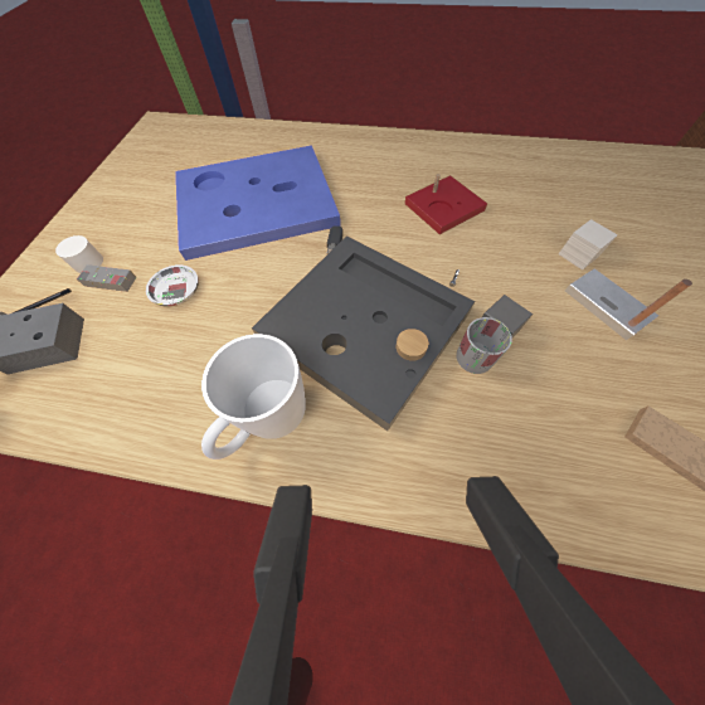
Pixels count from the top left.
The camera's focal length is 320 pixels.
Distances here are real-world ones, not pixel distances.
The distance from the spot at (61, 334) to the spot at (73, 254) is 118 mm.
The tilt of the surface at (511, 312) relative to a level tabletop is 0 deg.
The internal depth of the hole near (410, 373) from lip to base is 3 mm.
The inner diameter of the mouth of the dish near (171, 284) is 57 mm.
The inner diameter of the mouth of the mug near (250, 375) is 71 mm.
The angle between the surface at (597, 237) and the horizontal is 1 deg.
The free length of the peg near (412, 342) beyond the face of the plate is 10 mm.
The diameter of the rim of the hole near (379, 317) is 17 mm.
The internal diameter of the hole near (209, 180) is 46 mm.
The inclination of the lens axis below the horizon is 62 deg.
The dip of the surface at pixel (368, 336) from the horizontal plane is 0 deg.
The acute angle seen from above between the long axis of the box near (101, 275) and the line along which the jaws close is 12 deg.
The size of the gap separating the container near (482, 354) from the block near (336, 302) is 11 mm.
